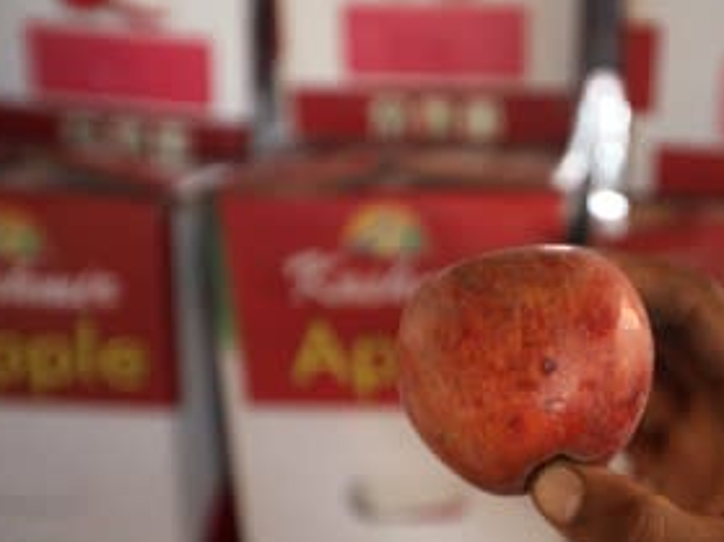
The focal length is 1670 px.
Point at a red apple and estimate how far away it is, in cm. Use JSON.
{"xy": [525, 361], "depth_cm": 46.2}
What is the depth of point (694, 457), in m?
0.571
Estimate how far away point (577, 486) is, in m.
0.437
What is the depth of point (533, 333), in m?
0.462
